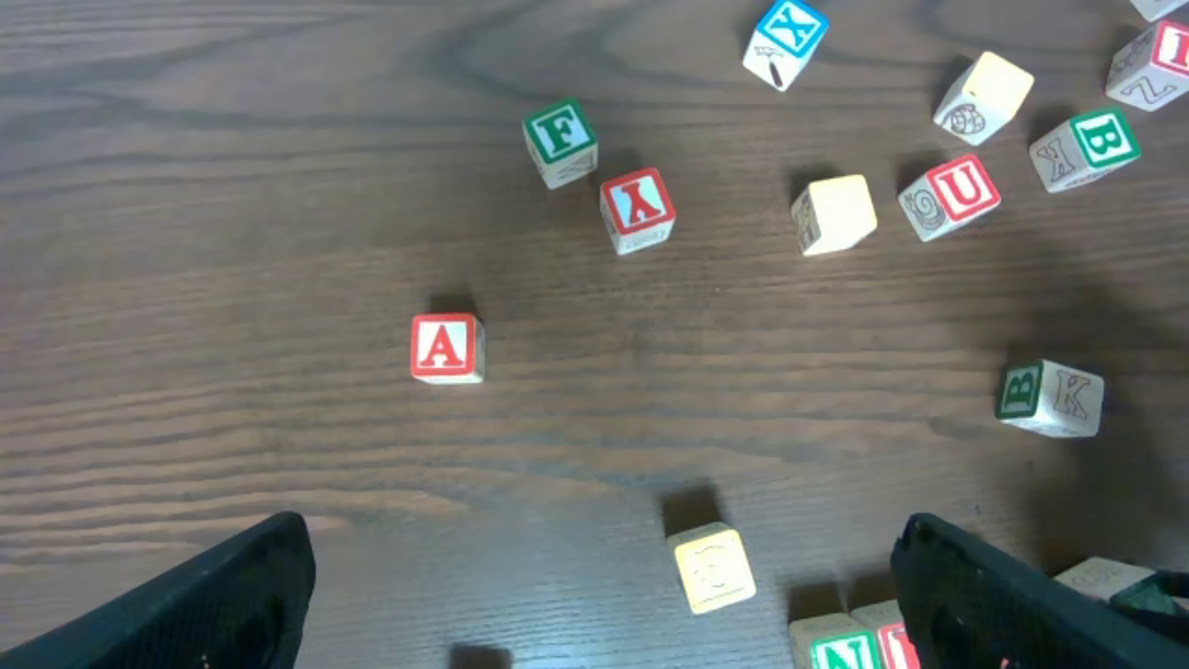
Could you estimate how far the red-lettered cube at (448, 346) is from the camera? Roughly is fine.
about 28 centimeters
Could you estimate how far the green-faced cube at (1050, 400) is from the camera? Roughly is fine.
about 28 centimeters
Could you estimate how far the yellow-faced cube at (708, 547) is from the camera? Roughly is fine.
about 27 centimeters
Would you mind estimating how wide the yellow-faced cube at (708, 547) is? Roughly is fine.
about 3 centimeters
